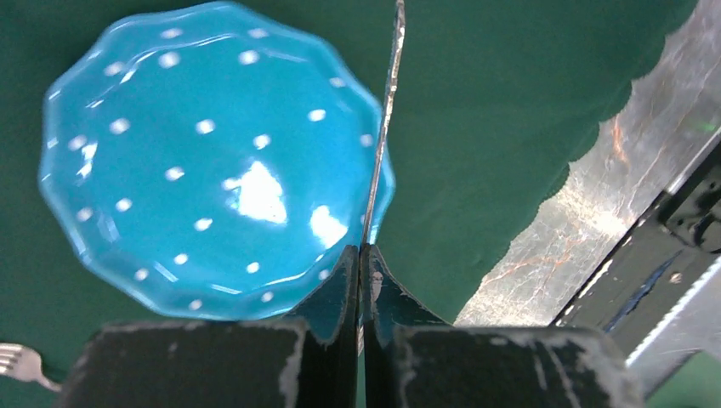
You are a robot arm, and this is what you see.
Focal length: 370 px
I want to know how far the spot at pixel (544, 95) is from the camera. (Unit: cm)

26.4

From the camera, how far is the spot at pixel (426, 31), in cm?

23.3

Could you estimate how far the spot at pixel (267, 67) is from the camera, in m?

0.214

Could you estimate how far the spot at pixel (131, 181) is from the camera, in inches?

8.7

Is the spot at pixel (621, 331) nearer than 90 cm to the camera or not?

yes

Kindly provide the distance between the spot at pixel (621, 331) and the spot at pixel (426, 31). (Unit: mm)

362

